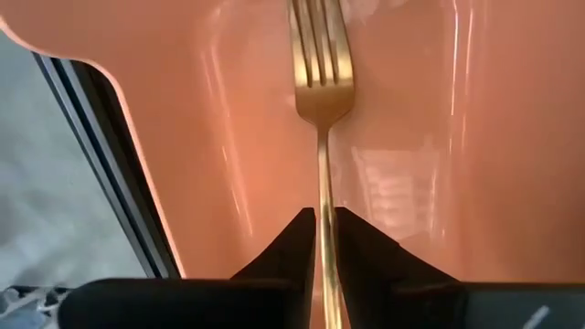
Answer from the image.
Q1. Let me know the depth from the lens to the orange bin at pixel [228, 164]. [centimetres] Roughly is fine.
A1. about 17 centimetres

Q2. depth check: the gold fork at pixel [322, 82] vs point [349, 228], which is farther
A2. the gold fork at pixel [322, 82]

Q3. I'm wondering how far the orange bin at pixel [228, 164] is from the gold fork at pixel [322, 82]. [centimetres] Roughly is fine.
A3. about 7 centimetres

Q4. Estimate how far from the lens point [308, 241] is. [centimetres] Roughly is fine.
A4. about 8 centimetres

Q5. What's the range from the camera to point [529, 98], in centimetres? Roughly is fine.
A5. about 12 centimetres

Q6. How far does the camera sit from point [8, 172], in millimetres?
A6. about 254 millimetres

